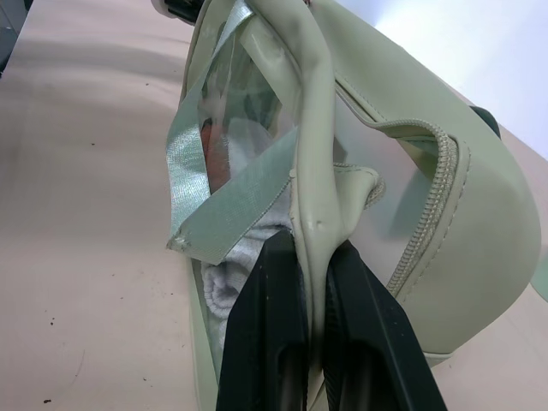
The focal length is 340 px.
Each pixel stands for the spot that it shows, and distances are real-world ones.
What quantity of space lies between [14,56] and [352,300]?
16.17 inches

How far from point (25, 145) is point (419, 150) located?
0.890 feet

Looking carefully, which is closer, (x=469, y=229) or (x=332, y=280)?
(x=332, y=280)

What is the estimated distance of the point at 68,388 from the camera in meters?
0.150

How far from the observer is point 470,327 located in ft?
0.368

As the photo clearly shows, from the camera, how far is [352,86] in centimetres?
13.1

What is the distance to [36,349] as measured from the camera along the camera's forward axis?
15.7cm

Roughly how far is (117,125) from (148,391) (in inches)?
8.73

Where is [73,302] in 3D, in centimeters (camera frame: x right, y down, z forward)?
(-10.4, 5.2, 17.7)

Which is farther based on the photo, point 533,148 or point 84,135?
point 533,148

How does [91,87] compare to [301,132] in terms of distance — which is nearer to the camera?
[301,132]

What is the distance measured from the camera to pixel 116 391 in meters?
0.154

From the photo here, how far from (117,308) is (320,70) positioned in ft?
0.523

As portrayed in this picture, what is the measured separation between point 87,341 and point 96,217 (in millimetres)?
83

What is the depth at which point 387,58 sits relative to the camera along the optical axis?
0.423 feet

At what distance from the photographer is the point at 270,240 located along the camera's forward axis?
3.14 inches

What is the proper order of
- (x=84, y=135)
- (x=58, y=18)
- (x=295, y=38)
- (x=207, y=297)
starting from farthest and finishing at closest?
(x=58, y=18) → (x=84, y=135) → (x=207, y=297) → (x=295, y=38)

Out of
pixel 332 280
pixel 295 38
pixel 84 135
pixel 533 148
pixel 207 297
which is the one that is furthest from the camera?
pixel 533 148

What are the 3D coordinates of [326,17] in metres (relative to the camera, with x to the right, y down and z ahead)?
(0.025, -0.082, 0.146)

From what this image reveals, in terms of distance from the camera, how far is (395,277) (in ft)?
0.301

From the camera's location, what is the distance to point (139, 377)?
6.33 inches

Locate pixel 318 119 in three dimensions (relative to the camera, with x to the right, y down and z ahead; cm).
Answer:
(1.3, -2.3, 8.9)

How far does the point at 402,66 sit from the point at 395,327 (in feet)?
0.344
